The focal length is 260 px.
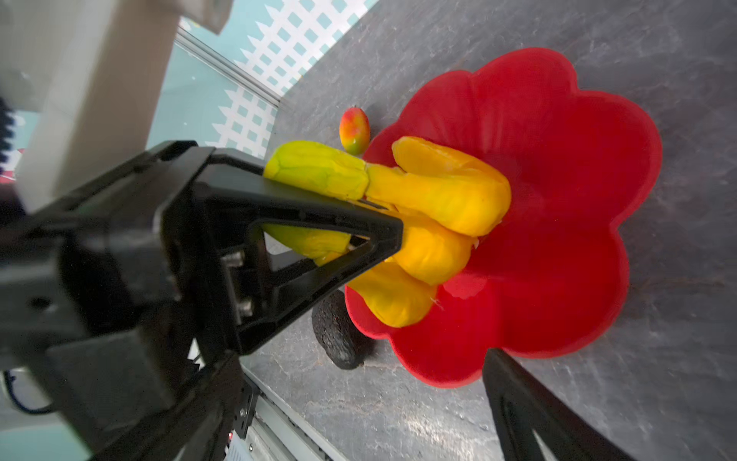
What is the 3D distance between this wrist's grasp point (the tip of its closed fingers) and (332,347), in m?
0.190

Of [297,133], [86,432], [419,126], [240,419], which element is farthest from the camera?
[297,133]

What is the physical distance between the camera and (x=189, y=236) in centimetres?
6.9

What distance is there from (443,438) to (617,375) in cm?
12.9

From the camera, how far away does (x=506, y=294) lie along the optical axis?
19.3cm

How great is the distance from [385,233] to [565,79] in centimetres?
17.0

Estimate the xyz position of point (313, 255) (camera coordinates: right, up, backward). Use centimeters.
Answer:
(-2.2, -1.4, -11.4)

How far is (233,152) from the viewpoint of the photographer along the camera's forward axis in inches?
4.19

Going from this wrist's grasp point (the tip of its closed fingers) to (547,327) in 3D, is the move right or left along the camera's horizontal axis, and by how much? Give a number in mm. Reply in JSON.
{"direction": "right", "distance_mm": 109}

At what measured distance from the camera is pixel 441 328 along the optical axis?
0.690ft

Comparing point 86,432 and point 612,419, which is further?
point 612,419

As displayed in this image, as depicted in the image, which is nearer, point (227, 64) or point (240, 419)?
point (240, 419)

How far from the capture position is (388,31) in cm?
46.9

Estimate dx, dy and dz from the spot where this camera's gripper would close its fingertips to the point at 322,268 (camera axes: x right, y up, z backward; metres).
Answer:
(-0.017, 0.031, -0.018)

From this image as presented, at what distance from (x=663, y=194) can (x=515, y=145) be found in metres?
0.097

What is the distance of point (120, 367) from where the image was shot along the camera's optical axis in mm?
57

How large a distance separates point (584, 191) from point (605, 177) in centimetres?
1.6

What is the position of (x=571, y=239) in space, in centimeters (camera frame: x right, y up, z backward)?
(13.6, -1.2, -16.8)

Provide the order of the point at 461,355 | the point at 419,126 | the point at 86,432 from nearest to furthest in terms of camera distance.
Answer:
the point at 86,432 → the point at 461,355 → the point at 419,126

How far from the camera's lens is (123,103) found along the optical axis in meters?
0.072

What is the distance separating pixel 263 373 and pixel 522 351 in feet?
1.375

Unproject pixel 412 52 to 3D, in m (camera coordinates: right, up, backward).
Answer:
(0.077, 0.242, -0.396)

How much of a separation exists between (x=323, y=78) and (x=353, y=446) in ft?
2.166

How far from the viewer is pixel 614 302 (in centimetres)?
12.8

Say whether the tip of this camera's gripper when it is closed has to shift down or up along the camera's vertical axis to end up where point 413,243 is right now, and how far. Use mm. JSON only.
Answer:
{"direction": "up", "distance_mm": 40}

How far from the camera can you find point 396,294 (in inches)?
5.34

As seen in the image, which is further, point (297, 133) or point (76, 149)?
point (297, 133)
